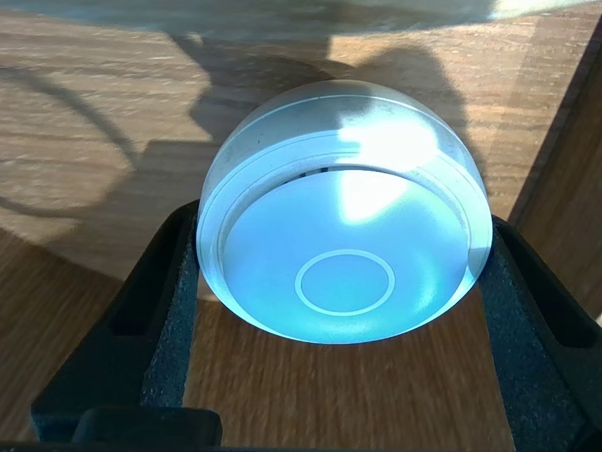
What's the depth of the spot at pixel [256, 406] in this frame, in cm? Approximately 17.8 centimeters.
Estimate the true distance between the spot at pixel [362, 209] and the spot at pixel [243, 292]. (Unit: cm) Approximately 4.1 centimeters.
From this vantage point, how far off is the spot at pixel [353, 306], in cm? Approximately 11.6 centimeters.
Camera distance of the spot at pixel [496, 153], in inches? Approximately 6.6 inches.
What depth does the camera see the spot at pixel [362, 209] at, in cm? Approximately 9.8 centimeters.
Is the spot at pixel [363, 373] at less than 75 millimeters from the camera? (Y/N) N.
